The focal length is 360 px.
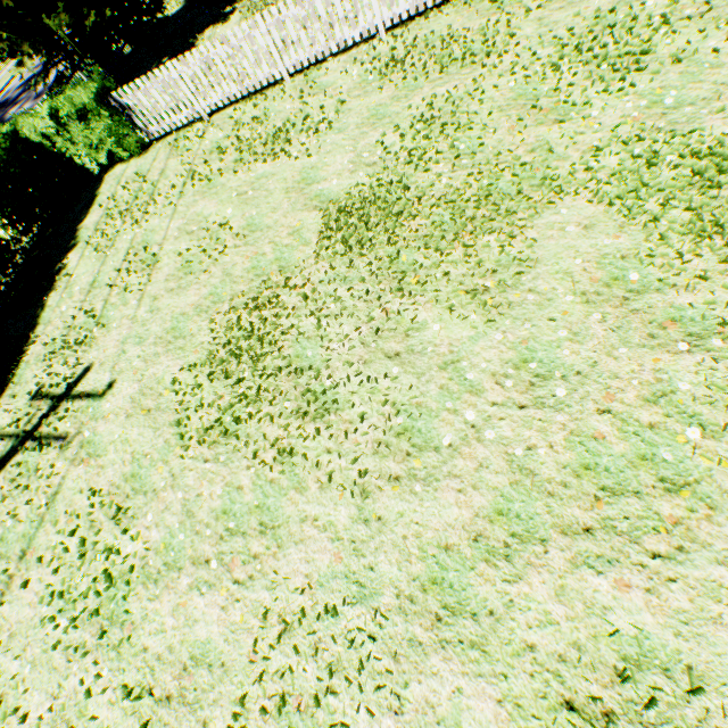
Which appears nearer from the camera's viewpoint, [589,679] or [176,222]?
[589,679]

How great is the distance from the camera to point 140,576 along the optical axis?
4445mm

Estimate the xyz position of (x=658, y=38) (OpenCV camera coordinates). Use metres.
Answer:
(4.49, -4.98, 5.56)

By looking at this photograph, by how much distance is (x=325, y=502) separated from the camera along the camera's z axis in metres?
4.07

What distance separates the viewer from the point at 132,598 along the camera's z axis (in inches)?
171

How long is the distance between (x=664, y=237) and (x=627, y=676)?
4.25 meters

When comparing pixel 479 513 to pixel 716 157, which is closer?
pixel 479 513

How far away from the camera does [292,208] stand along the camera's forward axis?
6.79 metres

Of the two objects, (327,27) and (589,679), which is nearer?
(589,679)

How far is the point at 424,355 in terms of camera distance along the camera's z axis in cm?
448

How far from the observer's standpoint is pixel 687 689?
2.57m

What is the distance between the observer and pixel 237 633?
3.77 metres

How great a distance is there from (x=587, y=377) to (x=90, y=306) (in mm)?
9083

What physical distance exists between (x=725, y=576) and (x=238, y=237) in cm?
779

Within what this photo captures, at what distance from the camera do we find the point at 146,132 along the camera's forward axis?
1011cm

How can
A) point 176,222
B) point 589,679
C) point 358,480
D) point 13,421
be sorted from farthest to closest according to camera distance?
point 176,222, point 13,421, point 358,480, point 589,679

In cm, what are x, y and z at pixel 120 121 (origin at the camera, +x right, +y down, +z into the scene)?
(-650, -647, 970)

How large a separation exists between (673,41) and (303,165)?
20.3ft

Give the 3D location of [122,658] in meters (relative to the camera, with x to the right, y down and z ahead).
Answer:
(-2.70, 3.28, 4.07)

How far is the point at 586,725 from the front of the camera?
2.67m

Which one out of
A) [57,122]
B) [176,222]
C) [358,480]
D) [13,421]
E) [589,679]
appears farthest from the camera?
[57,122]

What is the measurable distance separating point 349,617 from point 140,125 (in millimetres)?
12548

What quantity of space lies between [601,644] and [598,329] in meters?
2.85
